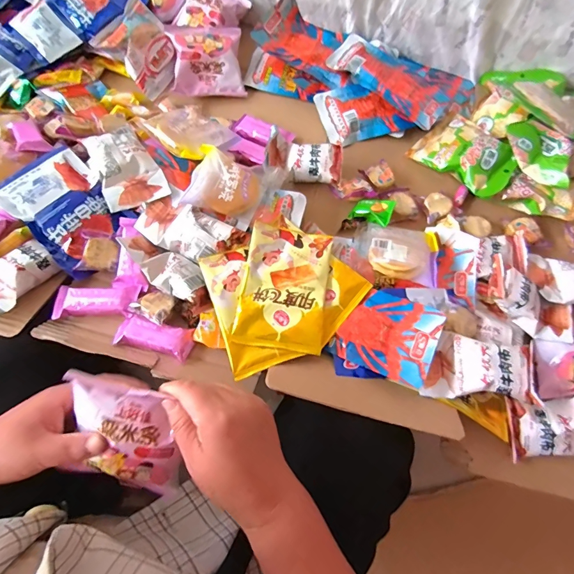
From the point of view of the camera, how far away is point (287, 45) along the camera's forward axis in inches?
23.44

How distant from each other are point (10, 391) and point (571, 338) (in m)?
0.660

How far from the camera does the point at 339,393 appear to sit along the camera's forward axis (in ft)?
1.305

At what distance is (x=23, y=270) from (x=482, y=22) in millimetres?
738

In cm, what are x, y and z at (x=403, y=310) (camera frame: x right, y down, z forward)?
(14.1, 2.9, 44.2)

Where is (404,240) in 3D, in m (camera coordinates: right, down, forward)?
(0.158, -0.062, 0.486)

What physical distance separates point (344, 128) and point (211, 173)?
9.51 inches

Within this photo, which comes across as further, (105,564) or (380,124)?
(380,124)

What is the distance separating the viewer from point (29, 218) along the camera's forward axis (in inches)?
18.55

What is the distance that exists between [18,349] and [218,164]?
12.64 inches

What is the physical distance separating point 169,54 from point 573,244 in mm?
688

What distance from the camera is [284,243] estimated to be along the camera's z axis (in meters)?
0.461

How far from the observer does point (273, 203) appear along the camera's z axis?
48.6cm

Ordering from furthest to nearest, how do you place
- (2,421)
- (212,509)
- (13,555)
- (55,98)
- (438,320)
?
(55,98), (438,320), (212,509), (2,421), (13,555)

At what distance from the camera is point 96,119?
0.531 m

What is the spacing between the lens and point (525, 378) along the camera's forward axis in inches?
15.80

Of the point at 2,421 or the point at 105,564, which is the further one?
the point at 2,421

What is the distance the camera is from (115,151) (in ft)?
1.543

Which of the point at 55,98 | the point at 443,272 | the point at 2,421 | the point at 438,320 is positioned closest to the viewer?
the point at 2,421

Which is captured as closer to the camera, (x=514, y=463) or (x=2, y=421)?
(x=2, y=421)

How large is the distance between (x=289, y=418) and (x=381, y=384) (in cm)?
11.5

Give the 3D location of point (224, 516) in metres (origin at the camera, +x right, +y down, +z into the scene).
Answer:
(-0.063, 0.230, 0.364)

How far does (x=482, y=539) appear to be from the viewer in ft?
2.509
